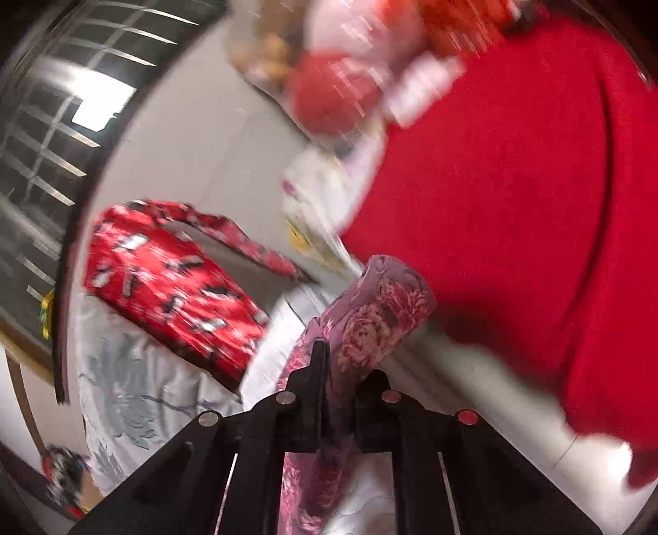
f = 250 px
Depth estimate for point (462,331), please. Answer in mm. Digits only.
148

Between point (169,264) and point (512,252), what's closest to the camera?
point (512,252)

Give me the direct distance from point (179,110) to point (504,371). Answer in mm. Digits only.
701

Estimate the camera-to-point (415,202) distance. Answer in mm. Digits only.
204

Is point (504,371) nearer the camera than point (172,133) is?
yes

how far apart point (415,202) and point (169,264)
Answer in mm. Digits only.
314

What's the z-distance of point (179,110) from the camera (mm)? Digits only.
399

